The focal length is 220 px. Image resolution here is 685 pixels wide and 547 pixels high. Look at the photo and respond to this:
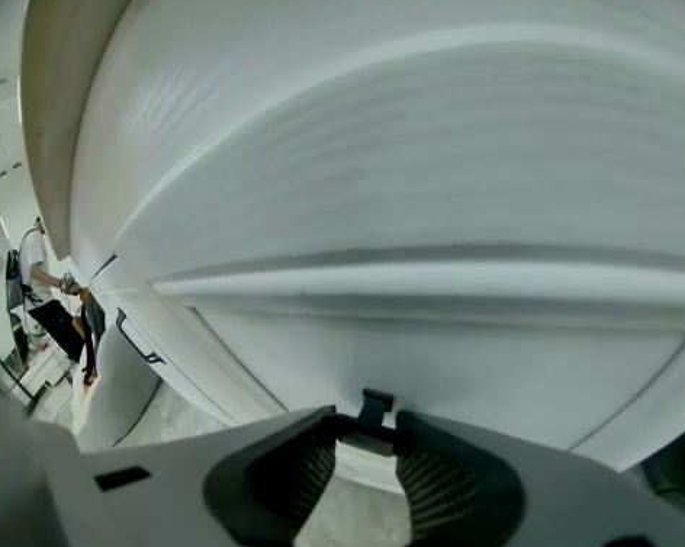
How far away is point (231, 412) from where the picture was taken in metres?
0.308

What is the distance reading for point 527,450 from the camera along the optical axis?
4.0 cm

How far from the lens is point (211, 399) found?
32.8 centimetres

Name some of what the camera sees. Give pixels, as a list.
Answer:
- handle (376, 408)

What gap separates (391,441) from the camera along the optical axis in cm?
8.1

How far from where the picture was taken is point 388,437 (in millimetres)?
82

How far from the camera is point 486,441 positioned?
0.051 m
